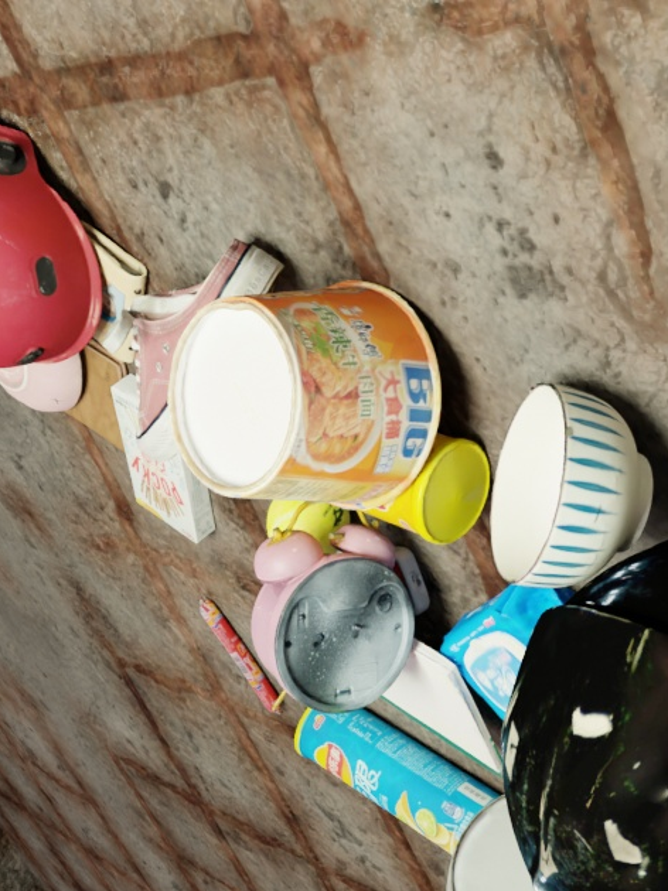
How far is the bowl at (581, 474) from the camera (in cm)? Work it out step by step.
Opposite edges: (558, 384), (558, 589)
Real span ≈ 11.7 cm
Apparent span = 589 − 384 = 205 px
Focal length ≈ 1300 px
Depth = focal length × real span ÷ apparent span = 1300 × 11.7 ÷ 205 = 74.2 cm
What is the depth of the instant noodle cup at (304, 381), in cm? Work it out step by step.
Opposite edges: (168, 396), (441, 394)
Real span ≈ 17.1 cm
Apparent span = √((441 − 168)² + (396 − 394)²) = 273 px
Depth = focal length × real span ÷ apparent span = 1300 × 17.1 ÷ 273 = 81.4 cm
